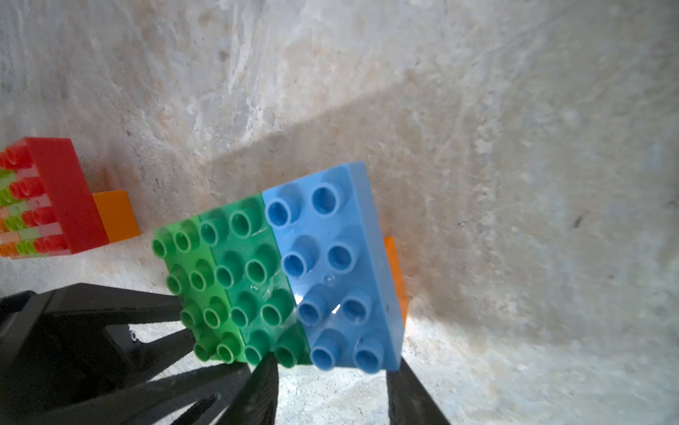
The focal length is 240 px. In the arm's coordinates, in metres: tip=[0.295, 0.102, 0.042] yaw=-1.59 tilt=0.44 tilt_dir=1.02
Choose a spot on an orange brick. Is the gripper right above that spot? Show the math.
Orange brick: at (114, 207)
Spot straight below the gripper: (354, 313)
Error right in the image ≈ -0.172 m
Error up in the image ≈ 0.043 m
Image right, in the arm's axes = (cos(yaw), sin(yaw)) = (cos(-1.59), sin(-1.59)) = (-0.019, -1.000)
Image up, in the arm's axes = (-sin(yaw), cos(yaw)) = (1.000, -0.019)
Move = error right × image right + error up × image up = -0.172 × (-0.019, -1.000) + 0.043 × (1.000, -0.019) = (0.046, 0.171) m
Goal = tip + move = (0.295, 0.102) + (0.046, 0.171) = (0.341, 0.273) m
Distance to move = √(0.046² + 0.171²) = 0.177 m
Lined up (within 0.02 m)? 0.177 ≥ 0.02, so no
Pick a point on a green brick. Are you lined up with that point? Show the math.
Green brick: at (178, 245)
Spot straight below the gripper: (354, 313)
Error right in the image ≈ -0.078 m
Error up in the image ≈ 0.037 m
Image right, in the arm's axes = (cos(yaw), sin(yaw)) = (cos(-1.59), sin(-1.59)) = (-0.019, -1.000)
Image up, in the arm's axes = (-sin(yaw), cos(yaw)) = (1.000, -0.019)
Move = error right × image right + error up × image up = -0.078 × (-0.019, -1.000) + 0.037 × (1.000, -0.019) = (0.038, 0.077) m
Goal = tip + move = (0.295, 0.102) + (0.038, 0.077) = (0.333, 0.179) m
Distance to move = √(0.038² + 0.077²) = 0.086 m
Lined up (within 0.02 m)? 0.086 ≥ 0.02, so no
